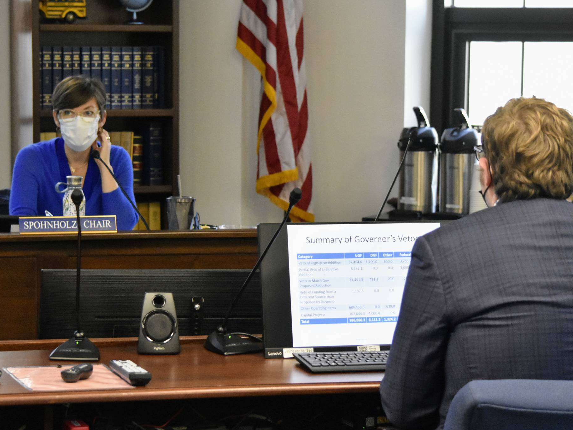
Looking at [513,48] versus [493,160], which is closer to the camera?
[493,160]

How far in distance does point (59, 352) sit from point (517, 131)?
3.82 feet

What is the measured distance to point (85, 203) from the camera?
5323 mm

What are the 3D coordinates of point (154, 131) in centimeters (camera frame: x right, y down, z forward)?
(-66, -42, 741)

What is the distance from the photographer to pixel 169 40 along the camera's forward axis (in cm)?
728

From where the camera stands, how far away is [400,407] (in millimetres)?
2460

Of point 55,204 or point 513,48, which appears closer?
point 55,204

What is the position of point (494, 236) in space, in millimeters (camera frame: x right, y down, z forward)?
(335, 34, 2391)

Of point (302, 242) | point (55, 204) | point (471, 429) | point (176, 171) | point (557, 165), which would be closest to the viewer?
point (471, 429)

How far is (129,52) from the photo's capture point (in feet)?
23.9

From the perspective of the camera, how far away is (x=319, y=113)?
748cm

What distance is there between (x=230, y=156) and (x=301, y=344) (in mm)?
4236

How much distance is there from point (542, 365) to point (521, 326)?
70 millimetres

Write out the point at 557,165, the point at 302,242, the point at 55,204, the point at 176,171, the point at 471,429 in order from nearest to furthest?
the point at 471,429 < the point at 557,165 < the point at 302,242 < the point at 55,204 < the point at 176,171

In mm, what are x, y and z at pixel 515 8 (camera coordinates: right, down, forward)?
(1167, -1052, 7567)

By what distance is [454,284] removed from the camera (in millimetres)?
2334

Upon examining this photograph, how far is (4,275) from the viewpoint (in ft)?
14.1

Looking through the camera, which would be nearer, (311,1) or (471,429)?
(471,429)

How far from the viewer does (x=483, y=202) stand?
21.9 ft

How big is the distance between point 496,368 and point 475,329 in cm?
7

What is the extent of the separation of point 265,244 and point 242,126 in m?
4.16

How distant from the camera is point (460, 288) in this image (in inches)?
91.7

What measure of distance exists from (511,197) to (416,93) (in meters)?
5.08
